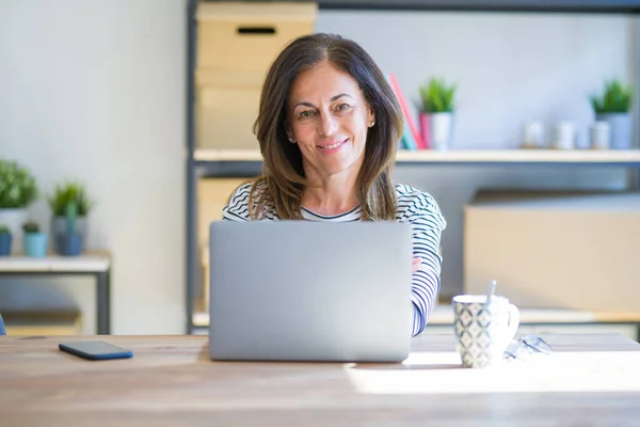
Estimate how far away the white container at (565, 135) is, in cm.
322.1
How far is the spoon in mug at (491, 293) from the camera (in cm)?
154.1
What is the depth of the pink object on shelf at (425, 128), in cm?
316.4
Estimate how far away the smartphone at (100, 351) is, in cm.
160.3
